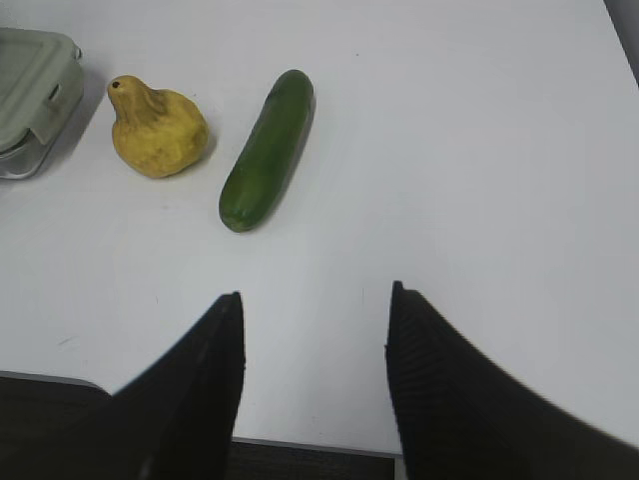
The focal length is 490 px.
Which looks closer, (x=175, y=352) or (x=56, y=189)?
(x=175, y=352)

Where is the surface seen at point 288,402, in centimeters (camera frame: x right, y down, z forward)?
(-2.2, 11.7, 31.8)

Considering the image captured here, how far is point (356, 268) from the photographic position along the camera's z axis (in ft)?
1.23

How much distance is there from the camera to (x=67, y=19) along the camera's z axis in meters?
0.55

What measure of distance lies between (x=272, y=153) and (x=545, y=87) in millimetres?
293

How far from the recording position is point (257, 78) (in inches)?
19.51

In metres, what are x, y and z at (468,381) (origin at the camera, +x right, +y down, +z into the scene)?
(0.024, 0.026, 0.080)

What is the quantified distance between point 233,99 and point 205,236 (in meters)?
0.16

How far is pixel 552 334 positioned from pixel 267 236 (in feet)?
0.72

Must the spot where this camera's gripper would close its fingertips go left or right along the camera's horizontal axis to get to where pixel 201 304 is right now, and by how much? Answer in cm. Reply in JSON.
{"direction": "left", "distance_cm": 8.6}

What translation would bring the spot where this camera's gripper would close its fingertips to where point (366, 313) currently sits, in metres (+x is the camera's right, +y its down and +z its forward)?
(0.034, 0.041, 0.233)

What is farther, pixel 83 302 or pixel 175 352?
pixel 83 302

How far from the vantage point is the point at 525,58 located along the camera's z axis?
20.45 inches

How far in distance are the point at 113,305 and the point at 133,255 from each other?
42 millimetres

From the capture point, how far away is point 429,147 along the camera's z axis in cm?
44.6

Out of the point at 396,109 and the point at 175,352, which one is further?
the point at 396,109

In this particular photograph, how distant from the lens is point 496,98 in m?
0.48

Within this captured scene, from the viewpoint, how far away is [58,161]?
0.43 meters

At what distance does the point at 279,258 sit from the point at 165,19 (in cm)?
33.5

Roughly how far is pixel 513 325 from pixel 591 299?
65mm

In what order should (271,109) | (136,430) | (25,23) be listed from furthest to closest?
1. (25,23)
2. (271,109)
3. (136,430)

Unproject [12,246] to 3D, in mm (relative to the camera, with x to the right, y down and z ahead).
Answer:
(-239, 19, 382)

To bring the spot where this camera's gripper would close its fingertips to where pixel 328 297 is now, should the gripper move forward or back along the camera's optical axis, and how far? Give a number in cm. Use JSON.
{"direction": "forward", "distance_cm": 23.9}

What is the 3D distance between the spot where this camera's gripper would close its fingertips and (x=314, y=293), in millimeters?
242

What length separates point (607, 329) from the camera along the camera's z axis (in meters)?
0.35

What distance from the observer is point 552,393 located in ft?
1.06

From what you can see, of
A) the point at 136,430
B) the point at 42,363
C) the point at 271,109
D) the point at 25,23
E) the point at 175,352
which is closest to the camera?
the point at 136,430
